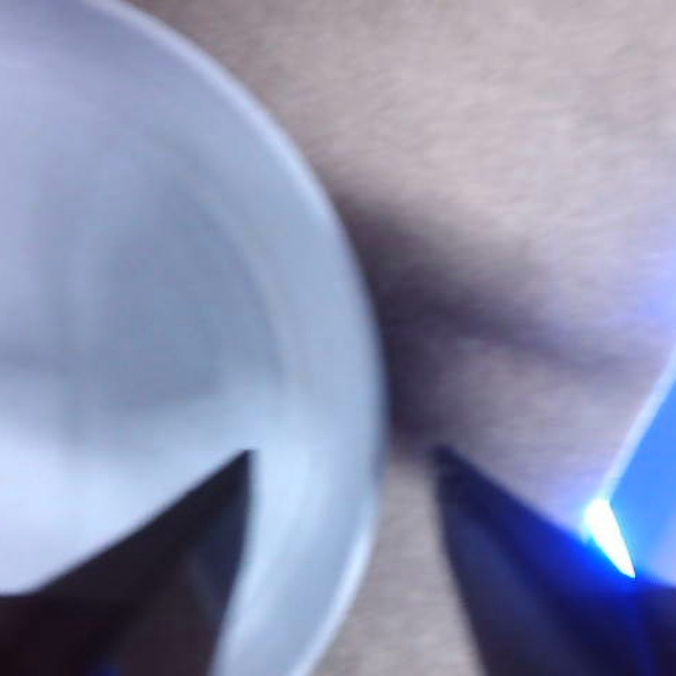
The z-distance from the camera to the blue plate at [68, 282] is 16.6 centimetres.
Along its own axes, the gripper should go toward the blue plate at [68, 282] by 7.2 centimetres left and 2.7 centimetres up.
